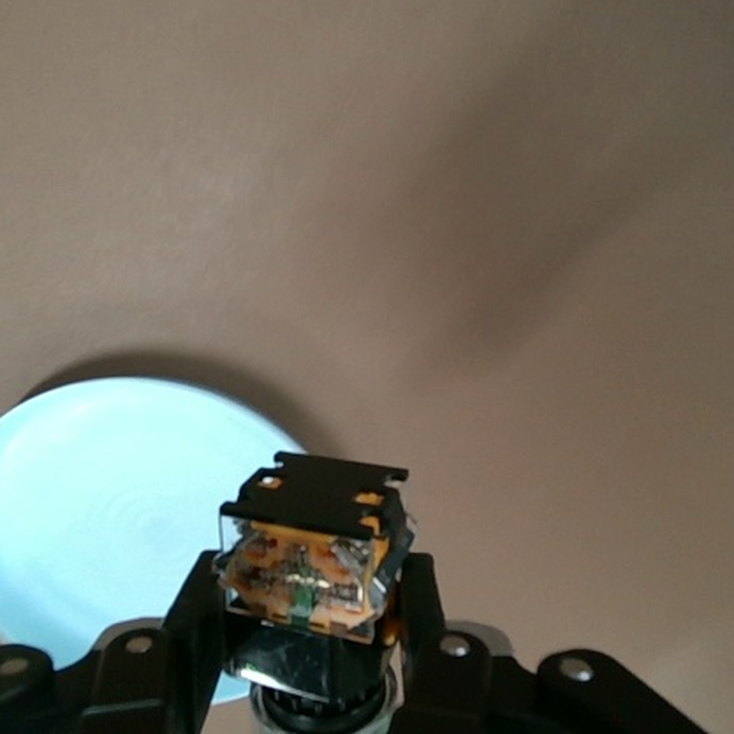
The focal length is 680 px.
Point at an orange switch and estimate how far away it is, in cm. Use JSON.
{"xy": [317, 534], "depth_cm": 12.6}
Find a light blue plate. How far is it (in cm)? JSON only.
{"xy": [88, 509], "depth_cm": 31.5}
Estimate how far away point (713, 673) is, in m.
0.355
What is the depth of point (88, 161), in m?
0.260
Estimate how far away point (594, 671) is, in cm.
10.7
